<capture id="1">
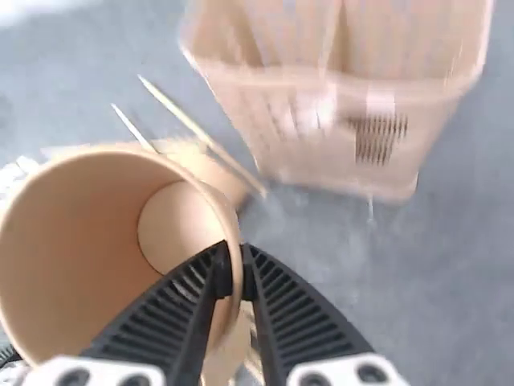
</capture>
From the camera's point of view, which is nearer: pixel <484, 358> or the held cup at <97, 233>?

the held cup at <97, 233>

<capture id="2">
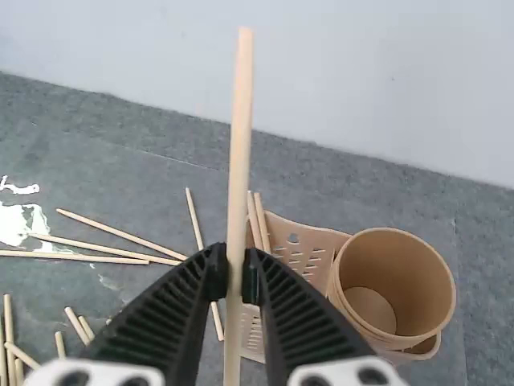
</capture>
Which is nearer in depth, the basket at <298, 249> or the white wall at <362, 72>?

the basket

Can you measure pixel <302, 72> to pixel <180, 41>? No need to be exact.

16 cm

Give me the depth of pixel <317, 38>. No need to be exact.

43 cm

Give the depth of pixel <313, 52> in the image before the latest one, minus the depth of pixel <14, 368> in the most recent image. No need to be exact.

-7 cm

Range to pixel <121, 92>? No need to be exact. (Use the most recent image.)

56 cm

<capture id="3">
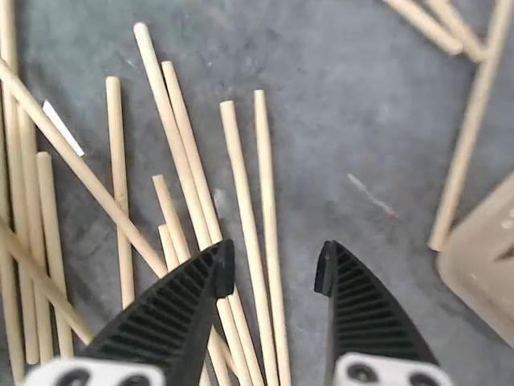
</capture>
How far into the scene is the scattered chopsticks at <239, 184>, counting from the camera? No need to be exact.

17 cm

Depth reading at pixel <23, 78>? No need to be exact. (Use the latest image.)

16 cm

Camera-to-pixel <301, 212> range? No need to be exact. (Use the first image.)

33 cm

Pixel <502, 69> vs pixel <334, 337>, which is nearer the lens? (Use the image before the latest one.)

pixel <334, 337>

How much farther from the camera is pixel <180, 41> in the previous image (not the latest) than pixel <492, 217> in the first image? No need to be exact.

18 cm

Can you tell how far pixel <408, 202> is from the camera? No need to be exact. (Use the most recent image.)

17 cm

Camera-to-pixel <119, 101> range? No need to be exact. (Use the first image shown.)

42 cm

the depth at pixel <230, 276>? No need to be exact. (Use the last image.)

12 cm

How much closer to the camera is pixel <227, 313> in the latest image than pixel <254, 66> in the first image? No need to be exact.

11 cm

